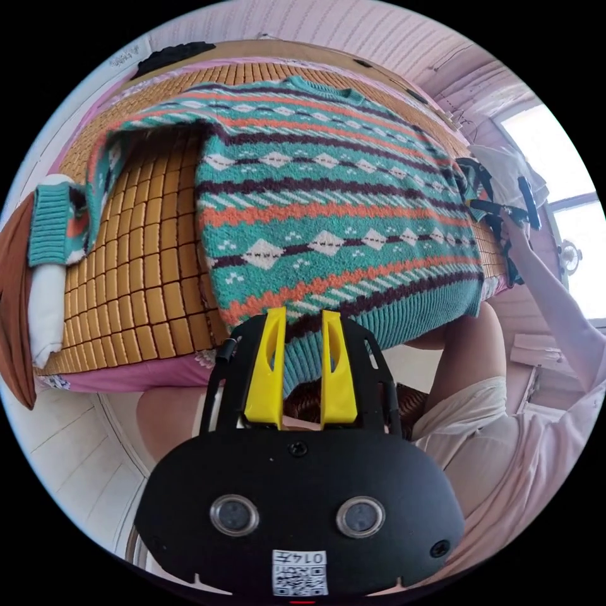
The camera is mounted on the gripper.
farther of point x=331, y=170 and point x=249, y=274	point x=331, y=170
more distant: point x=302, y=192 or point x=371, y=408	point x=302, y=192
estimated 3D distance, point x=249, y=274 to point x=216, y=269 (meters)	0.031
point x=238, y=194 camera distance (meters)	0.162
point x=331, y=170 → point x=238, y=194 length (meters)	0.129
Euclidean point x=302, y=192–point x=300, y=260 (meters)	0.086
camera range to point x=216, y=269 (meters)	0.150
